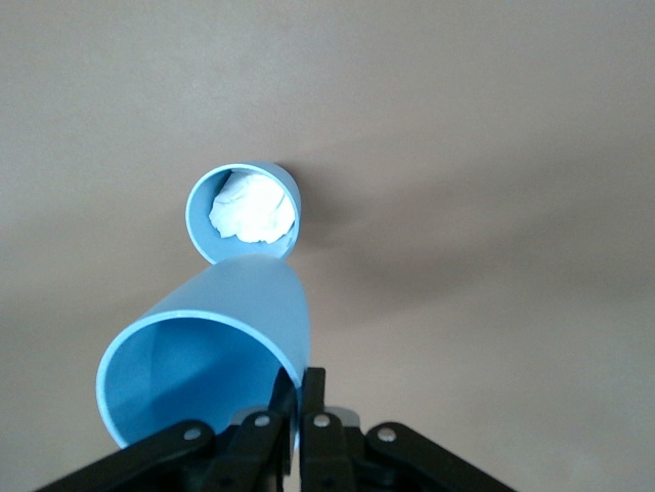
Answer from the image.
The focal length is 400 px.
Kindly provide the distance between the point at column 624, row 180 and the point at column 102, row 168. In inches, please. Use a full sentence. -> distance from the point at column 624, row 180 to the point at column 102, row 168 is roughly 19.1 in
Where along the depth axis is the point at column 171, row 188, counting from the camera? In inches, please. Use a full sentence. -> Measured from the camera, the point at column 171, row 188 is 14.7 in away.
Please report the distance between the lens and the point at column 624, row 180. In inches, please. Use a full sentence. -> Relative to the camera, the point at column 624, row 180 sits at a depth of 14.2 in.
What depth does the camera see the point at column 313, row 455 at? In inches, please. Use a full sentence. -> The distance between the camera and the point at column 313, row 455 comes out to 3.9 in.
